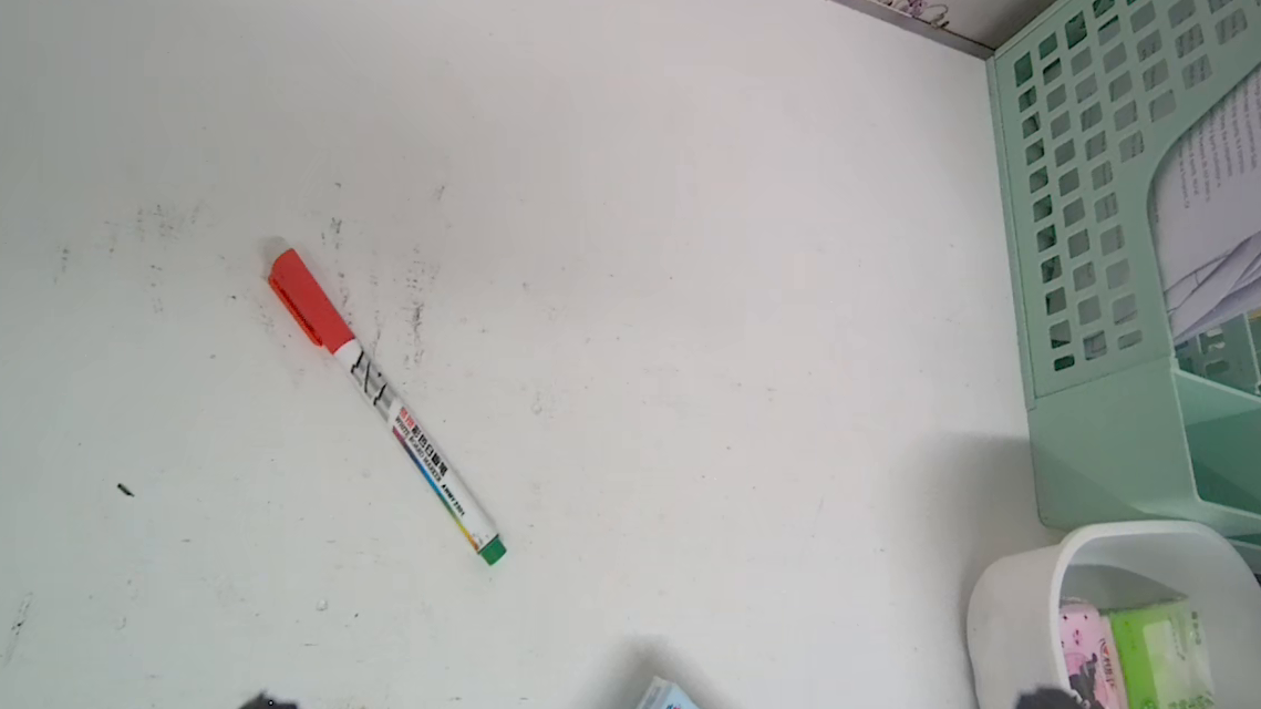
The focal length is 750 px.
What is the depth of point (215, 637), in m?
0.257
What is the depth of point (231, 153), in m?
0.311
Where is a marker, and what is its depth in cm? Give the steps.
Pixel: (295, 285)
Edges: (276, 259), (496, 561)
Apparent size = sqrt((496 - 276)**2 + (561 - 259)**2) = 374 px
Actual size ~ 14.2 cm
Depth = focal length * actual size / apparent size = 750 * 14.2 / 374 = 28.5 cm
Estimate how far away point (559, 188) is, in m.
0.371
